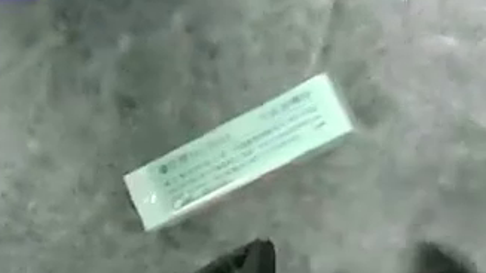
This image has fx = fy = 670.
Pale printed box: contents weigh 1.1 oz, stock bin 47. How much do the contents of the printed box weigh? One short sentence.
The contents weigh 1.1 oz.
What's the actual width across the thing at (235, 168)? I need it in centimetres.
I'd say 1.8 cm.
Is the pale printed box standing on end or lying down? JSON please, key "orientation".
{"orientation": "lying down"}
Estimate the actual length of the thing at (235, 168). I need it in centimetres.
6.4 cm or so.
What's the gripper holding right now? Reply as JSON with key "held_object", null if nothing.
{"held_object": null}
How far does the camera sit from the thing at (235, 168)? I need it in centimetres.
Around 17.7 cm.
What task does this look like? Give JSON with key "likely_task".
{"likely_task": "probably reaching for the pale printed box to pick it up"}
